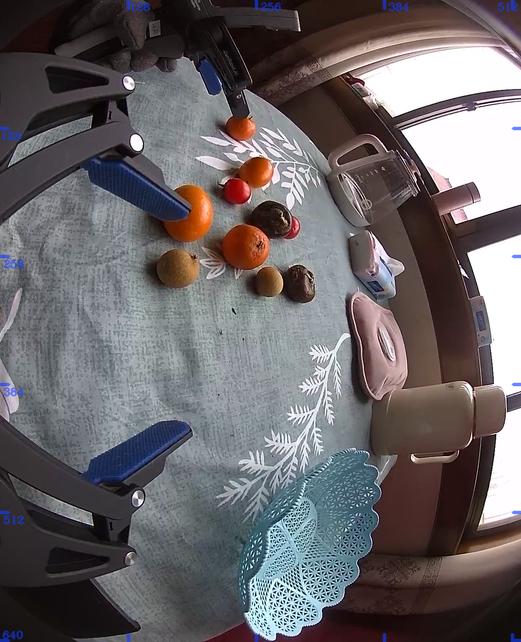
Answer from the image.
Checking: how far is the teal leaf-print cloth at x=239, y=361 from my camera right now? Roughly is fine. 19 centimetres
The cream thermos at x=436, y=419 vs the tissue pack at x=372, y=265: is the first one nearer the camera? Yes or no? Yes
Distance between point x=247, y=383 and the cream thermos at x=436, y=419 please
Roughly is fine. 32 centimetres
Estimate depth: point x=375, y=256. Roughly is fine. 40 centimetres
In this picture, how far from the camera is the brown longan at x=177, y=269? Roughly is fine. 14 centimetres
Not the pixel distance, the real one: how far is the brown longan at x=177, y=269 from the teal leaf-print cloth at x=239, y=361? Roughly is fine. 9 centimetres
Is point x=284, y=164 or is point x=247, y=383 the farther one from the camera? Point x=284, y=164
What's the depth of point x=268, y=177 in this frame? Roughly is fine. 24 centimetres
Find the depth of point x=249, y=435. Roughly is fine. 18 centimetres
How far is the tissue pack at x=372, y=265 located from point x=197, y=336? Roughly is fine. 35 centimetres
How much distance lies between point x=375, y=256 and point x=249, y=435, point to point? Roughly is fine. 37 centimetres
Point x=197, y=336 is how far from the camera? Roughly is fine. 17 centimetres
